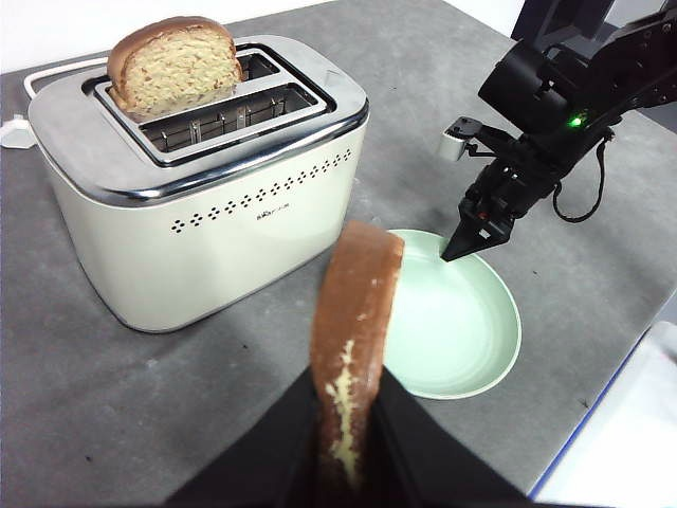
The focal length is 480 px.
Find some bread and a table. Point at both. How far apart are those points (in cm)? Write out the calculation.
Bread: at (354, 329), depth ≈ 9.7 cm
Table: at (128, 414), depth ≈ 39.2 cm
Gap across the image ≈ 21.2 cm
Depth gap = 39.2 − 9.7 = 29.5 cm
Distance = √(gap across the image² + depth gap²) = √(21.2² + 29.5²) = 36.3 cm
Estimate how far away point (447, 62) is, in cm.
90.8
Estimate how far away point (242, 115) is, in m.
0.407
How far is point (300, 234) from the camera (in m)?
0.455
